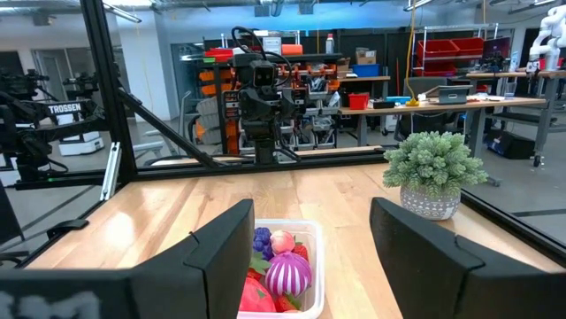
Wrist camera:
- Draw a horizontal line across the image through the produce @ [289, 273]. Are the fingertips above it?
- yes
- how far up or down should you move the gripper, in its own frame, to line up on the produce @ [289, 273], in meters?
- 0.167m down
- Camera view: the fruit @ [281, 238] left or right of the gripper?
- left
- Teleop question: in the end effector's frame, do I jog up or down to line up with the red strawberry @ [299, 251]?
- down
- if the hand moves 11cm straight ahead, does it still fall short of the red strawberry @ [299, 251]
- yes
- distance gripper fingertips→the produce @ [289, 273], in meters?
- 0.226m
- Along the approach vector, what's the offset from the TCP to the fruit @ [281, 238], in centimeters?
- 20.0cm
